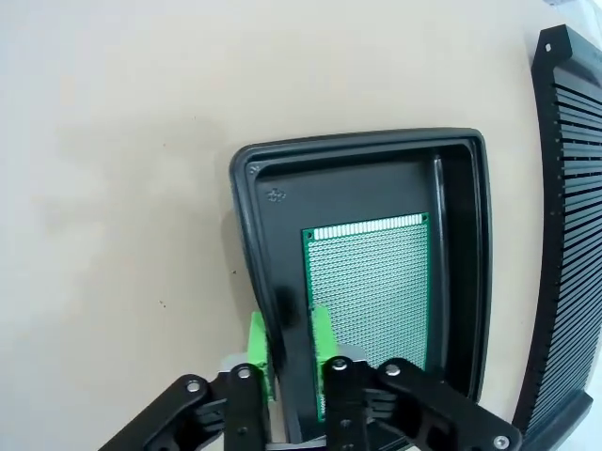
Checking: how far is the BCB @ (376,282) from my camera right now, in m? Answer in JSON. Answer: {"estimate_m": 0.176}
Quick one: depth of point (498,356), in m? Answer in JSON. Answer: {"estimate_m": 0.243}
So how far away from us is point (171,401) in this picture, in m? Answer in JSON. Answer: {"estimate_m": 0.087}
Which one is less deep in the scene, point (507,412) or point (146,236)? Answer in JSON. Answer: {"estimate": "point (146,236)"}
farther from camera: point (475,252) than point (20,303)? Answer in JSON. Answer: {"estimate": true}
